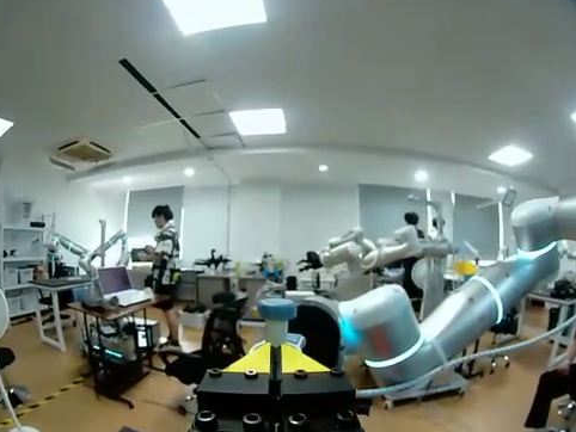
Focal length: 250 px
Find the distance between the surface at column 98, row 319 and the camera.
4.1 ft
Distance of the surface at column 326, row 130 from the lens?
10.3 ft
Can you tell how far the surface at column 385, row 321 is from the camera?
1.0 ft
